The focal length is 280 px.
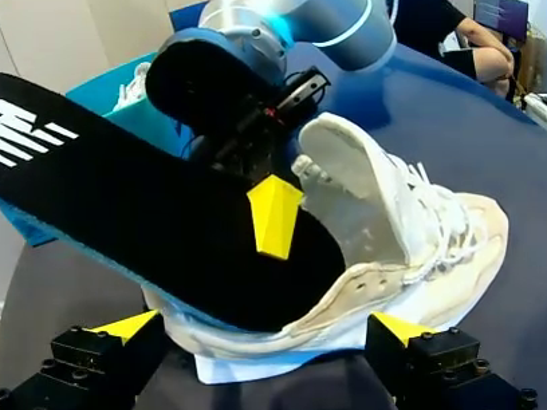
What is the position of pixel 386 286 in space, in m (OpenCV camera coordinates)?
(0.056, 0.040, 0.127)

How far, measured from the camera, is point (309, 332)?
13.3 cm

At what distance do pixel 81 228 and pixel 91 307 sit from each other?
0.242 metres

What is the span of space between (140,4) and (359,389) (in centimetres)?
258.7

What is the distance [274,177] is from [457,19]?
4.146ft

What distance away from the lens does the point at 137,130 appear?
0.276m

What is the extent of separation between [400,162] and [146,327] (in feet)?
0.566

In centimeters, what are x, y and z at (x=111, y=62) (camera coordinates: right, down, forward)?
(-144.7, -129.9, 202.2)

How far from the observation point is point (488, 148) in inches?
12.87

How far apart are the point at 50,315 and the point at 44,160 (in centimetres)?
29.6

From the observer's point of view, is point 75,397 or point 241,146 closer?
point 75,397

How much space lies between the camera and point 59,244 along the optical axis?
1.093ft

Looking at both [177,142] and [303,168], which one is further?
[177,142]

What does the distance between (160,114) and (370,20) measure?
25.8cm

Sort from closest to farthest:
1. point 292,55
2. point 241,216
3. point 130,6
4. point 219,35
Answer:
point 241,216, point 219,35, point 292,55, point 130,6

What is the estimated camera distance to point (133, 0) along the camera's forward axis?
1.649m

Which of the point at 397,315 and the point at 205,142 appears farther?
the point at 205,142

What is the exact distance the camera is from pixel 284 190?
0.490 feet

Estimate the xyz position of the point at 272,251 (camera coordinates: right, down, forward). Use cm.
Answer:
(0.0, 2.3, 13.9)

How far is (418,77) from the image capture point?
1.726ft

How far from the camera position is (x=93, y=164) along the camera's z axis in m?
0.089

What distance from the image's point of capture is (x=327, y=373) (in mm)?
182

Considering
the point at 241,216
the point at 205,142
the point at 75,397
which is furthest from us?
the point at 205,142
